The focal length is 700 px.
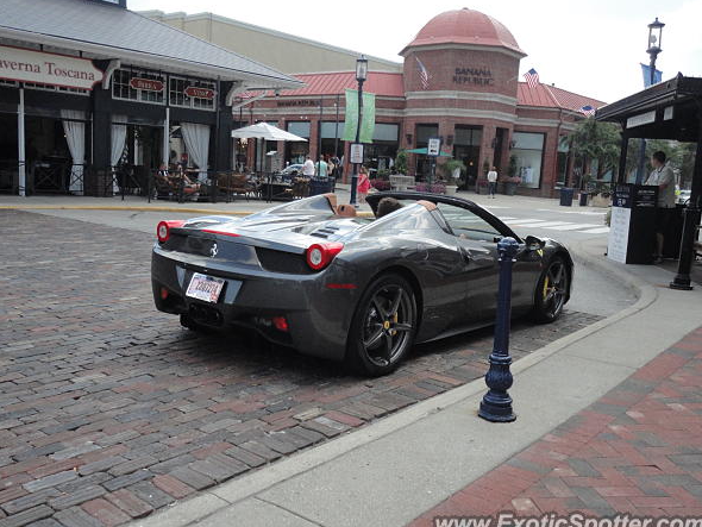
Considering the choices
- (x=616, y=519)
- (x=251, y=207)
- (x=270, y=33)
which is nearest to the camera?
(x=616, y=519)

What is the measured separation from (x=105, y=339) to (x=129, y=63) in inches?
732

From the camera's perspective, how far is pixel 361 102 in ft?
77.8

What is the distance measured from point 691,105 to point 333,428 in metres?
9.33

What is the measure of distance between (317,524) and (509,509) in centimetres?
88

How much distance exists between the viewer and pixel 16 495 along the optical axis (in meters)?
3.12

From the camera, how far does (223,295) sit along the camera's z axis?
4.88 metres

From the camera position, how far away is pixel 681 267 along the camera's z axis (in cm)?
971

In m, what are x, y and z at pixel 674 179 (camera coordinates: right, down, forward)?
(5.62, -1.47, 12.28)

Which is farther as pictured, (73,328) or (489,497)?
(73,328)

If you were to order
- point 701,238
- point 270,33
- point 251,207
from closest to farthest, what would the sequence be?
point 701,238 → point 251,207 → point 270,33

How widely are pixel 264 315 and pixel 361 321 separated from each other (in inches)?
26.4

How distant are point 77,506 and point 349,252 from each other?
2438mm

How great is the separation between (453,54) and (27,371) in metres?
42.8

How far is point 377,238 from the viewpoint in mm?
5170

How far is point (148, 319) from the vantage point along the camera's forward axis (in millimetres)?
6462

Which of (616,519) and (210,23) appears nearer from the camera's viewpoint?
(616,519)

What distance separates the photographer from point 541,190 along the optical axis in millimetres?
48108

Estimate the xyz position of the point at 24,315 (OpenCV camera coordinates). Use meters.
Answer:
(-2.95, 0.47, 6.27)

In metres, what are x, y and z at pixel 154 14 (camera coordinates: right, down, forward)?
(-15.92, -20.10, 56.52)

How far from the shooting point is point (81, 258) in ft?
31.9

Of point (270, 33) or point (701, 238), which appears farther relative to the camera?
point (270, 33)

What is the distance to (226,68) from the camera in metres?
22.7
